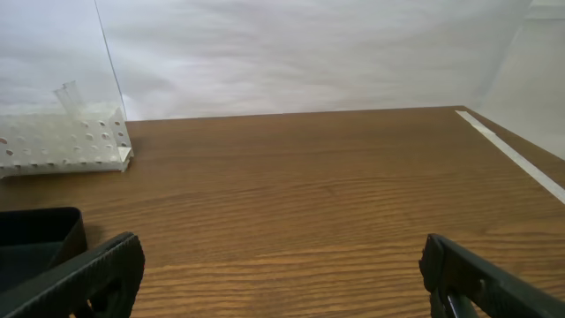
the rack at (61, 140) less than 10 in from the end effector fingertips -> No
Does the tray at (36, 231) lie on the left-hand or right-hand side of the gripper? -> left
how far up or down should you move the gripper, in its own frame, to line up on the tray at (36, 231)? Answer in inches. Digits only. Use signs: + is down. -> 5.6
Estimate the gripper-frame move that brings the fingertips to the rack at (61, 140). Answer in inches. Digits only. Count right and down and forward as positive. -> (-12.6, 3.7, 11.7)
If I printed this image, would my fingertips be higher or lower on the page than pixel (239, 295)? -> Higher
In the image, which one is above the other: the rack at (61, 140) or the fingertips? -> The rack at (61, 140)
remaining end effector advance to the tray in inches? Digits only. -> 6.3
